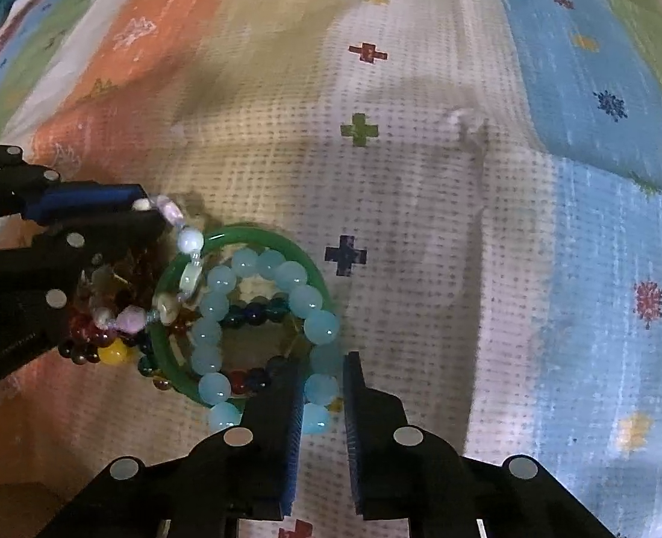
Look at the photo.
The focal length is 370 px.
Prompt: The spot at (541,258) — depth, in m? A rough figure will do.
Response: ~0.13 metres

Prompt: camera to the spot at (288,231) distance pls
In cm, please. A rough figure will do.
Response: ~15 centimetres

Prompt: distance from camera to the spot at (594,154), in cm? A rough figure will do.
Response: ~14 centimetres

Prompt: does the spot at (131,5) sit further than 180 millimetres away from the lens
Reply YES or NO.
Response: YES

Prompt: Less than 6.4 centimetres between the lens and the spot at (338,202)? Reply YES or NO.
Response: NO

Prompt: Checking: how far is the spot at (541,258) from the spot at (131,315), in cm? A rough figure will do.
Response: ~16 centimetres

